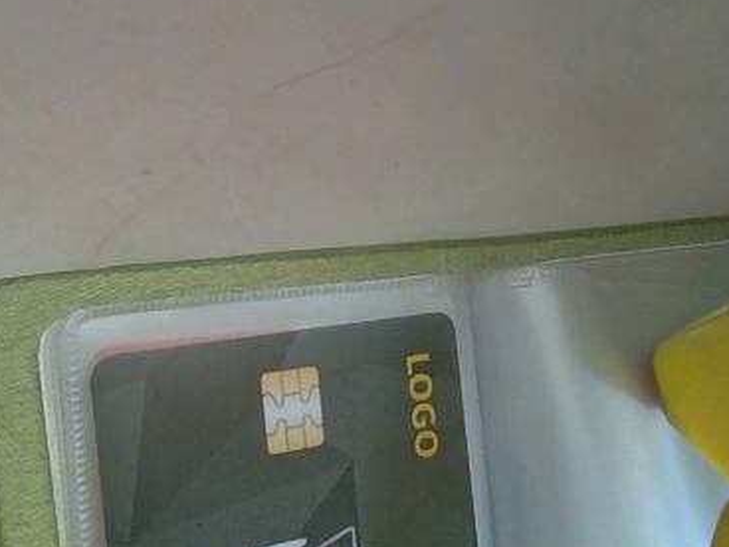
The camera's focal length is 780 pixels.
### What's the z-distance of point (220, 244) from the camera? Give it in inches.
5

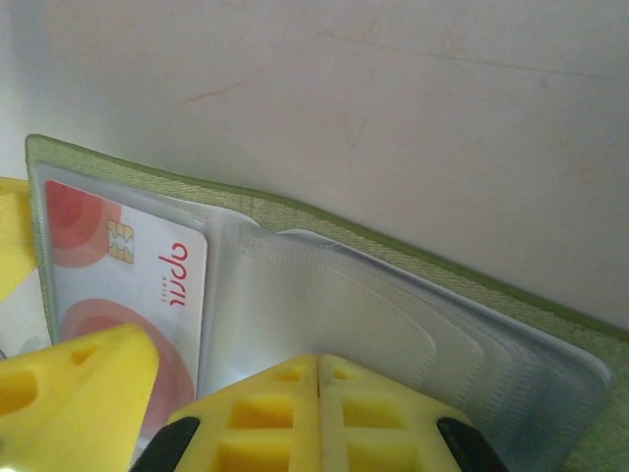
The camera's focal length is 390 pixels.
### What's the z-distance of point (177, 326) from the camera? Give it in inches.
4

